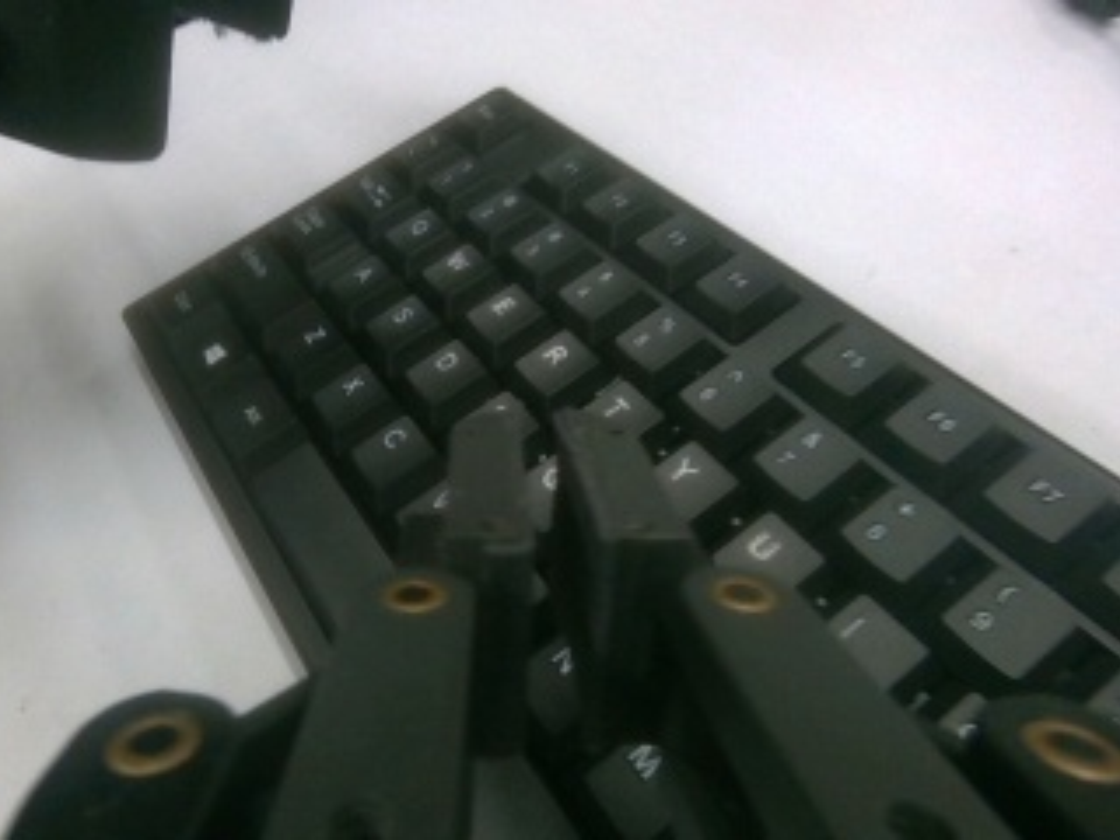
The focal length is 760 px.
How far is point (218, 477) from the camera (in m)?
0.163
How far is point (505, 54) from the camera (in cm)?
26.7
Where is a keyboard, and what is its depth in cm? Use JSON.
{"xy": [491, 278], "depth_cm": 17.4}
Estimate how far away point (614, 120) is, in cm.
23.4
